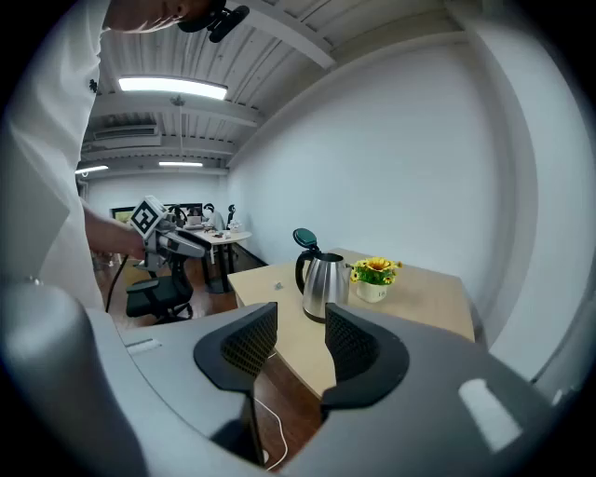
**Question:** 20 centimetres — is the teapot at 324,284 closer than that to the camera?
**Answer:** No.

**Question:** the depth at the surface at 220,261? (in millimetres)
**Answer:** About 1690 millimetres.

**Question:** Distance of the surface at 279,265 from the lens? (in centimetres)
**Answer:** About 88.9 centimetres.

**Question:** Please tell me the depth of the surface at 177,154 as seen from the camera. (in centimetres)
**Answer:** About 342.1 centimetres.

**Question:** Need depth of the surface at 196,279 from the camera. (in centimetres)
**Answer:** About 199.8 centimetres.

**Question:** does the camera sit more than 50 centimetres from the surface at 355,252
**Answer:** Yes.

